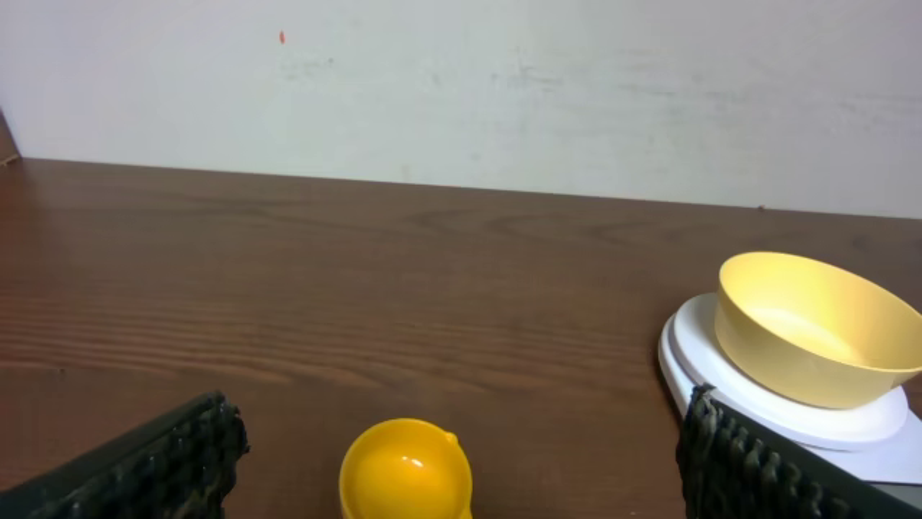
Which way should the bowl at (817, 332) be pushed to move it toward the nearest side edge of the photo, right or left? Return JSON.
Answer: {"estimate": "right"}
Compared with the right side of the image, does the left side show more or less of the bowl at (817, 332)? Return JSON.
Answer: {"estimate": "less"}
